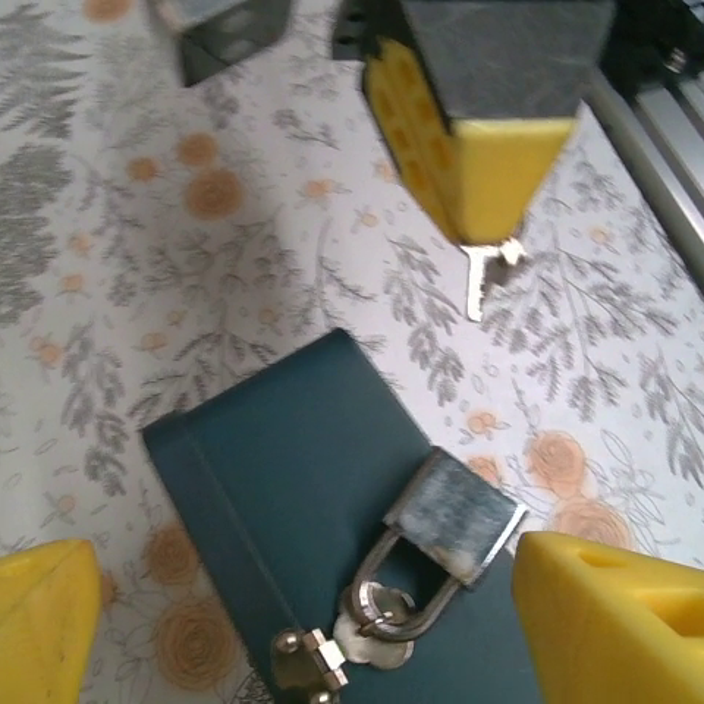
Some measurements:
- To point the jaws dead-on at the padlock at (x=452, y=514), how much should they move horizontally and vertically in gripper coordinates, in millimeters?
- Shift 39 mm right and 31 mm down.
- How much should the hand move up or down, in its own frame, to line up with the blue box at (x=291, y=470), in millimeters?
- It's 34 mm down in the gripper's frame.
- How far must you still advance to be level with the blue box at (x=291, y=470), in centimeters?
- About 6.9 cm, forward only.
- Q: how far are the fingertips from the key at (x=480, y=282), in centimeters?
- It measures 11.8 cm.
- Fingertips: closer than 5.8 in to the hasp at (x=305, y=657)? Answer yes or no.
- Yes
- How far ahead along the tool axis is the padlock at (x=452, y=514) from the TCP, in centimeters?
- Close to 4.7 cm.
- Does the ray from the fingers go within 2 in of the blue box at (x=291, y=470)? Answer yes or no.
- Yes
